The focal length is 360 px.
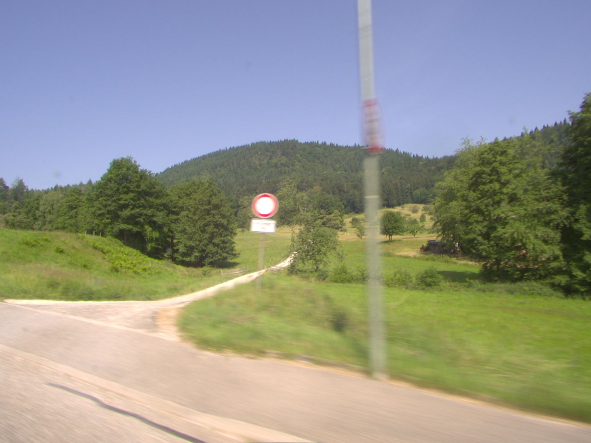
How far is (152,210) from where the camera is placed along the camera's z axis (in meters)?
67.5

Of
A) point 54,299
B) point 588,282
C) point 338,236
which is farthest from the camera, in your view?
point 338,236

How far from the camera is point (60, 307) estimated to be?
24.7 feet

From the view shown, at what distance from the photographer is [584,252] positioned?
31084 millimetres

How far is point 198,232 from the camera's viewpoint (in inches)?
3006

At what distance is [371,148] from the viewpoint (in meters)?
3.92

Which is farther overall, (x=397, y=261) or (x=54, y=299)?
(x=397, y=261)

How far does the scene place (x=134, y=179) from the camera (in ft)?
217

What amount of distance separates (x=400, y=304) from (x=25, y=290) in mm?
22656

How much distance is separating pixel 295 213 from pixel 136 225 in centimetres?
3464

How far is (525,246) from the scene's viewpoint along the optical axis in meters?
34.0

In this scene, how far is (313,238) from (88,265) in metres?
27.6

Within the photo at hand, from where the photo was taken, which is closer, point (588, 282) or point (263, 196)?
point (263, 196)

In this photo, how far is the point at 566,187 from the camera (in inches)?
1371

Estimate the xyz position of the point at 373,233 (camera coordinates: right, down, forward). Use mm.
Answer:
(819, 118, 3853)

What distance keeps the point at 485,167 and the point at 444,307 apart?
1864 cm

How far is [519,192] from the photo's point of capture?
34.3 metres

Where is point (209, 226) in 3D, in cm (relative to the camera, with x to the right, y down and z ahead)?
(-1716, 90, 7199)

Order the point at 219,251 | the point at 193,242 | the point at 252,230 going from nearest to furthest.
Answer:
the point at 252,230 → the point at 219,251 → the point at 193,242

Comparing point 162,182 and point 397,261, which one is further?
point 162,182

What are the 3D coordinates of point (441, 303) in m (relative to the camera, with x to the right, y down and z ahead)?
(10.72, 5.82, 27.14)

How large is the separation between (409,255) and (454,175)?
20.9m

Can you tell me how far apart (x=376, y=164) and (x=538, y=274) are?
122 ft
